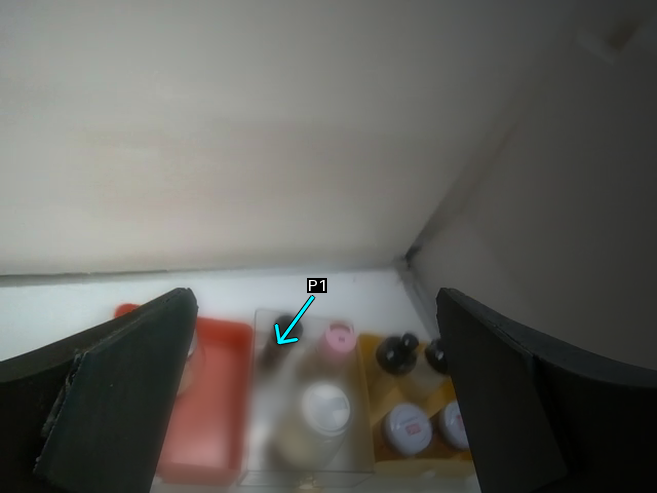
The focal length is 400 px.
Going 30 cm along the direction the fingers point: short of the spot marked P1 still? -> no
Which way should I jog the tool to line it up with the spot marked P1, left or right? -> left
